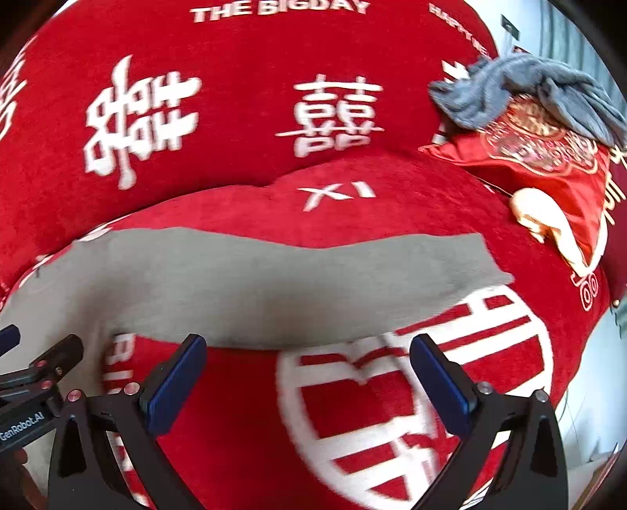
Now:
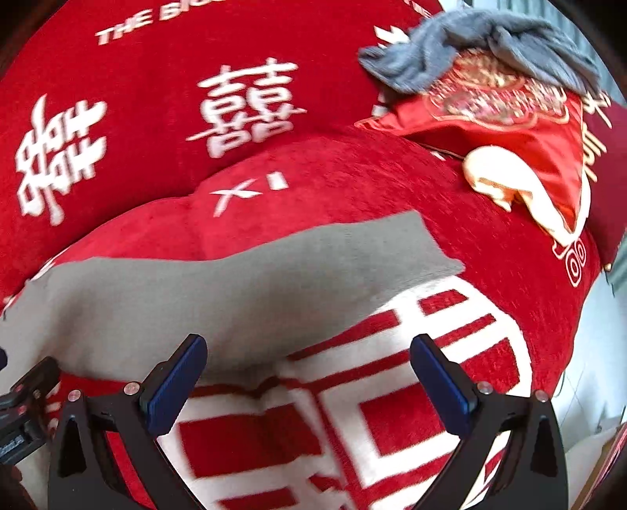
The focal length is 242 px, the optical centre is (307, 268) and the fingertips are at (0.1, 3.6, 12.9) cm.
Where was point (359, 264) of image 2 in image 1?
[445, 266]
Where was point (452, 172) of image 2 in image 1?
[503, 206]
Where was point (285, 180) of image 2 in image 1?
[372, 190]
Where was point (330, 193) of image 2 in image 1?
[412, 208]
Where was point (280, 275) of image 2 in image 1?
[386, 269]
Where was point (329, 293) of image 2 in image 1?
[424, 286]
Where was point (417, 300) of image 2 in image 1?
[482, 298]
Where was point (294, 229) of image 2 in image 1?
[388, 233]
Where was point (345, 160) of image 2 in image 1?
[418, 181]
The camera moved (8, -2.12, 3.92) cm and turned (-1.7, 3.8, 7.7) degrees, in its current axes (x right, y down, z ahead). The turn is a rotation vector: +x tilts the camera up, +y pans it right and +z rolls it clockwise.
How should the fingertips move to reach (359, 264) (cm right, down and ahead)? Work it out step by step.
Same point in image 1: (445, 266)
Lens distortion: too large to triangulate
Depth ≈ 17.7 cm
Right of the camera = (x − centre x) × depth / focal length = (359 − 307) × 17.7 / 242 = 3.8 cm
Down from the camera = (y − centre y) × depth / focal length = (264 − 268) × 17.7 / 242 = -0.3 cm
From the fingertips = (right, down, depth) − fingertips = (3.8, -0.3, 17.7) − (0.1, 3.6, 12.9) = (3.7, -3.9, 4.8) cm
Between the fingers? no
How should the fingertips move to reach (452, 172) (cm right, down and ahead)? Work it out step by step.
Same point in image 1: (503, 206)
Lens distortion: too large to triangulate
Depth ≈ 22.9 cm
Right of the camera ≈ 17.0 cm
Down from the camera ≈ -11.2 cm
From the fingertips = (right, down, depth) − fingertips = (17.0, -11.2, 22.9) − (0.1, 3.6, 12.9) = (16.9, -14.8, 10.0) cm
Between the fingers? no
